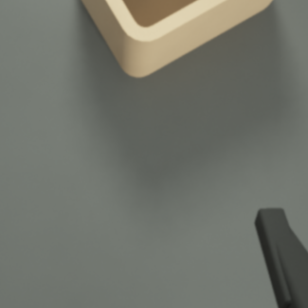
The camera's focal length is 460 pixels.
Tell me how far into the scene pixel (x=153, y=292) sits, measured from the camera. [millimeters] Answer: 243 mm
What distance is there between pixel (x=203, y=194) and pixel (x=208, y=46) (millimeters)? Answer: 81 mm
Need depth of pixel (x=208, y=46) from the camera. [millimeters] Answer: 257 mm
